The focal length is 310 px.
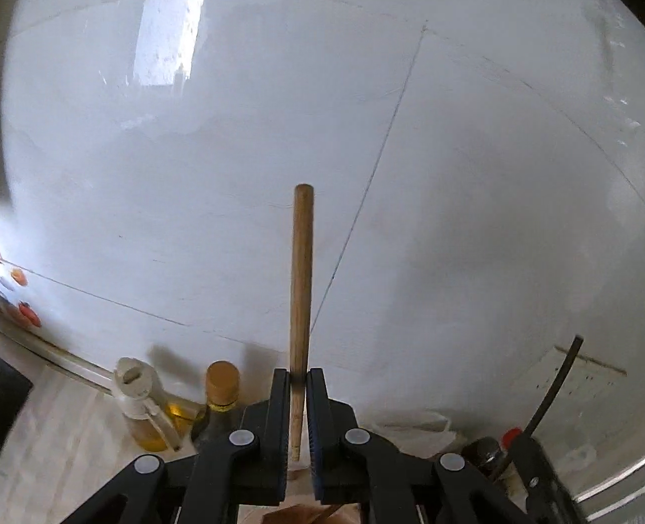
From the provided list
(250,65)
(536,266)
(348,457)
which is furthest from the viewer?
(536,266)

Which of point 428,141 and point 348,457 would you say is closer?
point 348,457

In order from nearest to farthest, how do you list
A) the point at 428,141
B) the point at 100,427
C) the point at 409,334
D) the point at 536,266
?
the point at 428,141 < the point at 536,266 < the point at 409,334 < the point at 100,427

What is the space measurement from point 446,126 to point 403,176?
43mm

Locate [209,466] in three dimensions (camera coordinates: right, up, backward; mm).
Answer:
(-26, -47, -56)

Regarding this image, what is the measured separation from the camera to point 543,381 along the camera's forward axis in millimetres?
294

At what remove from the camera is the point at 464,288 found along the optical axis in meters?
0.228

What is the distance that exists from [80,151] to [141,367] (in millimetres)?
234

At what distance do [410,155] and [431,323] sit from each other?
14.8cm

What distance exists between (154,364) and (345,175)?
334mm

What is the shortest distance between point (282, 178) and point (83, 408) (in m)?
0.480

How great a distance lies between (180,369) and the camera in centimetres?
33.7

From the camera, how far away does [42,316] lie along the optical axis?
31.4 cm

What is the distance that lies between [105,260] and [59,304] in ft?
0.521

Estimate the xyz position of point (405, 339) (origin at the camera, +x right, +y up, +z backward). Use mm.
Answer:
(77, -70, -267)

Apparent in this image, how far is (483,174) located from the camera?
0.173 m

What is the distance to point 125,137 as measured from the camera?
0.561 feet

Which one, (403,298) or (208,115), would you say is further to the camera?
(403,298)

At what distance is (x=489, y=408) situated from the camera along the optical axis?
13.23 inches

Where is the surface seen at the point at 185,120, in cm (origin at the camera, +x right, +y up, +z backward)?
(-8.4, 9.3, -16.6)

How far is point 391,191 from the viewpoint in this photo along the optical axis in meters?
0.188

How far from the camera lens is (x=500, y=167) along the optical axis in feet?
0.552
